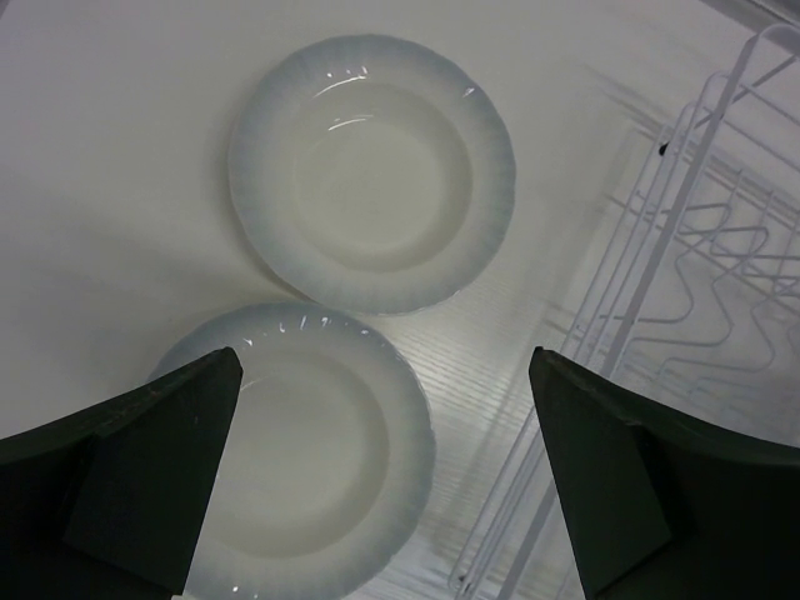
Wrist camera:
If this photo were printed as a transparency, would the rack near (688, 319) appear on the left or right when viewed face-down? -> Left.
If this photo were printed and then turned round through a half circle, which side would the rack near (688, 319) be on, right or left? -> Left.
